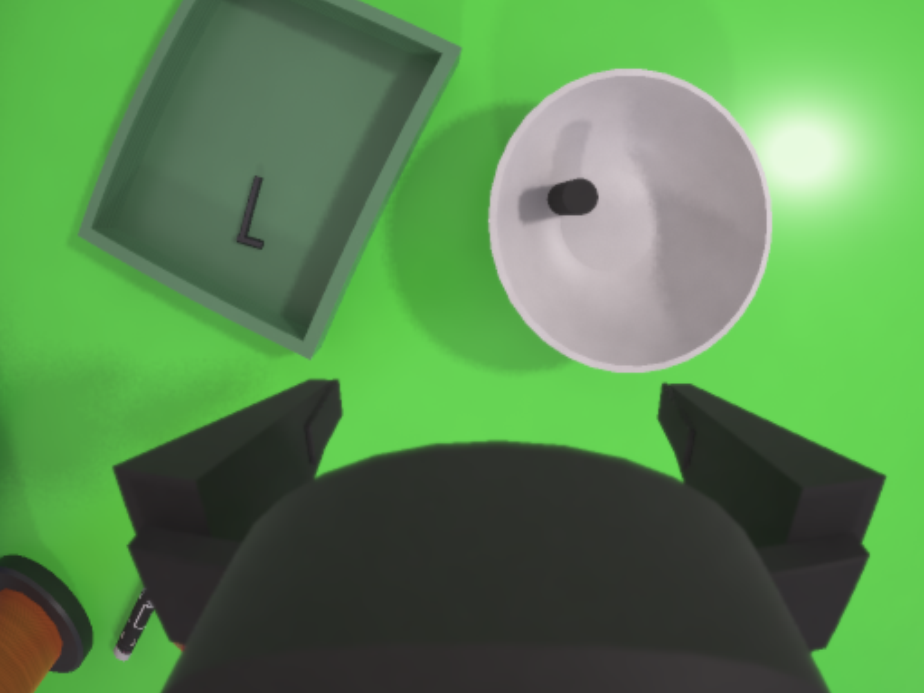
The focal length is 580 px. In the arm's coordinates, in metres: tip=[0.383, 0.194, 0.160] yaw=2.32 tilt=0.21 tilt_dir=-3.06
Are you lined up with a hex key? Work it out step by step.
Hex key: pixel (248, 218)
Spot straight below the gripper: (460, 305)
Gap right in the picture ≈ -0.102 m
Gap up in the picture ≈ 0.042 m
Picture right, in the arm's axes = (cos(yaw), sin(yaw)) = (cos(2.32), sin(2.32)) = (-0.681, 0.732)
Picture up, in the arm's axes = (-sin(yaw), cos(yaw)) = (-0.732, -0.681)
Move = gap right · picture right + gap up · picture up = -0.102 · (-0.681, 0.732) + 0.042 · (-0.732, -0.681) = (0.039, -0.103) m
Goal = tip + move = (0.383, 0.194) + (0.039, -0.103) = (0.422, 0.091) m
Distance to move = √(0.039² + (-0.103)²) = 0.110 m
Lined up (within 0.02 m)? 0.110 ≥ 0.02, so no
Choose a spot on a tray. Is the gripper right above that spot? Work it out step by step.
Tray: pixel (279, 120)
Spot straight below the gripper: (460, 305)
Gap right in the picture ≈ -0.089 m
Gap up in the picture ≈ 0.088 m
Picture right, in the arm's axes = (cos(yaw), sin(yaw)) = (cos(2.32), sin(2.32)) = (-0.681, 0.732)
Picture up, in the arm's axes = (-sin(yaw), cos(yaw)) = (-0.732, -0.681)
Move = gap right · picture right + gap up · picture up = -0.089 · (-0.681, 0.732) + 0.088 · (-0.732, -0.681) = (-0.004, -0.125) m
Goal = tip + move = (0.383, 0.194) + (-0.004, -0.125) = (0.379, 0.069) m
Distance to move = √((-0.004)² + (-0.125)²) = 0.125 m
Lined up (within 0.02 m)? 0.125 ≥ 0.02, so no
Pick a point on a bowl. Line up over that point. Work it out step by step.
Bowl: pixel (646, 225)
Spot straight below the gripper: (460, 305)
Gap right in the picture ≈ 0.092 m
Gap up in the picture ≈ 0.040 m
Picture right, in the arm's axes = (cos(yaw), sin(yaw)) = (cos(2.32), sin(2.32)) = (-0.681, 0.732)
Picture up, in the arm's axes = (-sin(yaw), cos(yaw)) = (-0.732, -0.681)
Move = gap right · picture right + gap up · picture up = 0.092 · (-0.681, 0.732) + 0.040 · (-0.732, -0.681) = (-0.092, 0.040) m
Goal = tip + move = (0.383, 0.194) + (-0.092, 0.040) = (0.291, 0.234) m
Distance to move = √((-0.092)² + 0.040²) = 0.100 m
Already lined up (within 0.02 m)? 0.100 ≥ 0.02, so no
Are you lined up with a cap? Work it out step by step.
Cap: pixel (574, 198)
Spot straight below the gripper: (460, 305)
Gap right in the picture ≈ 0.046 m
Gap up in the picture ≈ 0.050 m
Picture right, in the arm's axes = (cos(yaw), sin(yaw)) = (cos(2.32), sin(2.32)) = (-0.681, 0.732)
Picture up, in the arm's axes = (-sin(yaw), cos(yaw)) = (-0.732, -0.681)
Move = gap right · picture right + gap up · picture up = 0.046 · (-0.681, 0.732) + 0.050 · (-0.732, -0.681) = (-0.068, 0.000) m
Goal = tip + move = (0.383, 0.194) + (-0.068, 0.000) = (0.315, 0.194) m
Distance to move = √((-0.068)² + 0.000²) = 0.068 m
Lined up (within 0.02 m)? 0.068 ≥ 0.02, so no
